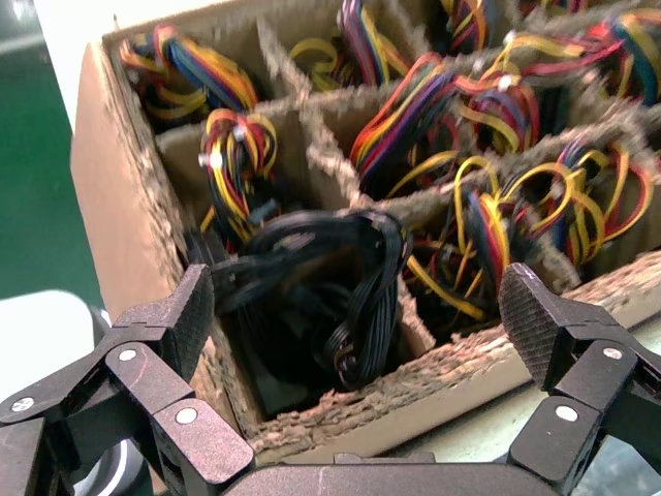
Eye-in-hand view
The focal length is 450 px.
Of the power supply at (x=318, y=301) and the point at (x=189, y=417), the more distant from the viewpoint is the power supply at (x=318, y=301).
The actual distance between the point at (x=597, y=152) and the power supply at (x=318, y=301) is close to 17.7 cm.
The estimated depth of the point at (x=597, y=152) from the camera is 25.4 cm.
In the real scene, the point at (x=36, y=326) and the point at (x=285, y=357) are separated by 81.3 cm, point to point.
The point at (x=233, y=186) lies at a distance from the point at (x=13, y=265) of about 119.2 cm.
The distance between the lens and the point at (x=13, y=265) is 113.3 cm.
